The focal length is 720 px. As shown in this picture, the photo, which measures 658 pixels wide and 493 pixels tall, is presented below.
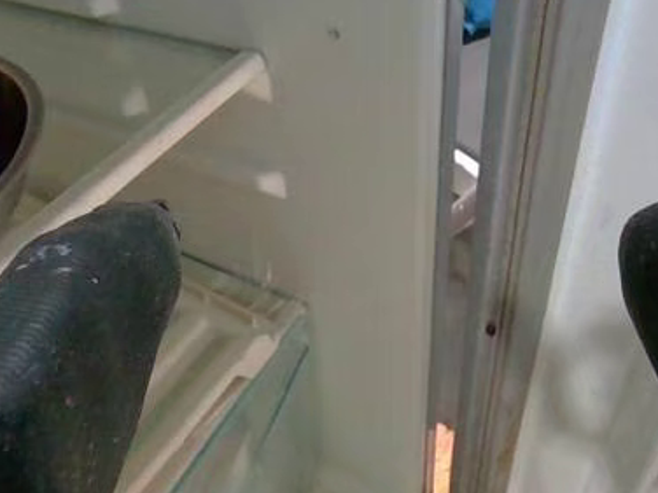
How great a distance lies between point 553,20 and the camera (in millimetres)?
260

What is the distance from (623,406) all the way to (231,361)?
216 mm

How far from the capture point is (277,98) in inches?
13.49

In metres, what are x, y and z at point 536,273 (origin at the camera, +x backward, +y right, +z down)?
(-0.361, 0.106, 0.014)

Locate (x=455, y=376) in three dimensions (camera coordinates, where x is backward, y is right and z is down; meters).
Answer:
(-0.457, 0.081, 0.083)

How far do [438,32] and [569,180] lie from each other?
88 millimetres

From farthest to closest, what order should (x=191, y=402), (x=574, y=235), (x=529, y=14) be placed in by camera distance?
(x=191, y=402)
(x=574, y=235)
(x=529, y=14)

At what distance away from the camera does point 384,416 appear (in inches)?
20.16

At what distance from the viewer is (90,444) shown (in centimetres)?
7.4

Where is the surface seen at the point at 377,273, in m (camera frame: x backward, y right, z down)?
(-0.404, 0.027, 0.015)

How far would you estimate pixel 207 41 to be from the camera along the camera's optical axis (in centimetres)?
33.7

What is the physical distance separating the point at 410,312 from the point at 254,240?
10.2cm

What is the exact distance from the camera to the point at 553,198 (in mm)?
319

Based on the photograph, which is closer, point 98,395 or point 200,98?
point 98,395

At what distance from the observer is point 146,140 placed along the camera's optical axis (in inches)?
12.08

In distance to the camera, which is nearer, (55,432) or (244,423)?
(55,432)

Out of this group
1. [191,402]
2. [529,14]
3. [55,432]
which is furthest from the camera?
[191,402]

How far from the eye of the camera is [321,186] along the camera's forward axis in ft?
1.22

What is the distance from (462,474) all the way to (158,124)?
0.37m

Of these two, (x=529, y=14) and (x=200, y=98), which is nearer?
(x=529, y=14)

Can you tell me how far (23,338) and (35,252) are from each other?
0.02 meters

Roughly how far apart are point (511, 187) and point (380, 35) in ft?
0.31

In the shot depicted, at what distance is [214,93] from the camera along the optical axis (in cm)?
32.7
